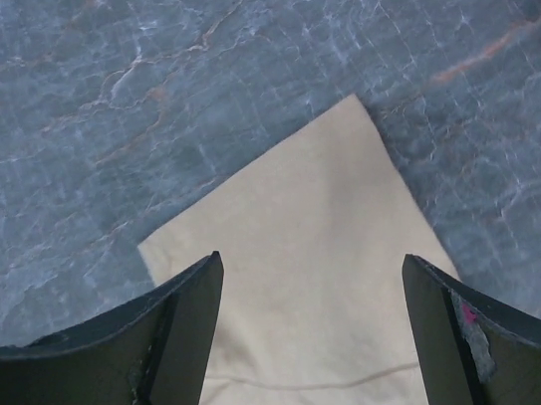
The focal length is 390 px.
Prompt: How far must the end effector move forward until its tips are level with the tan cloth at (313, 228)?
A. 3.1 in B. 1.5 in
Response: A

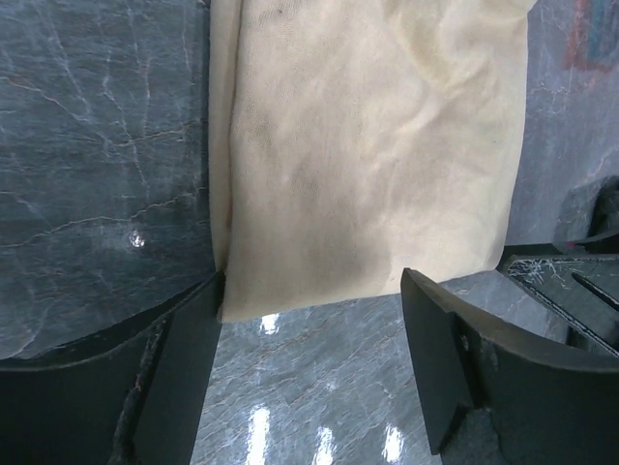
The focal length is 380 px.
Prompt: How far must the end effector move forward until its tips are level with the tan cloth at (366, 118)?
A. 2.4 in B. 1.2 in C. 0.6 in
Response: A

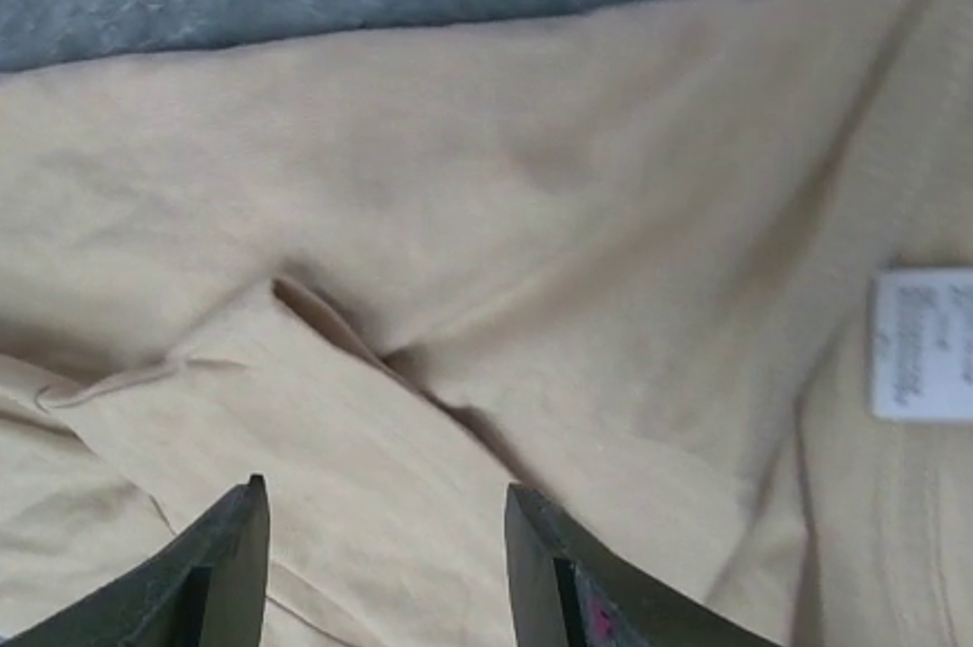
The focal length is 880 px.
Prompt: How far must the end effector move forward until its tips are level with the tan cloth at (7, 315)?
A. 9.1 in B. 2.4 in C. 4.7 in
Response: C

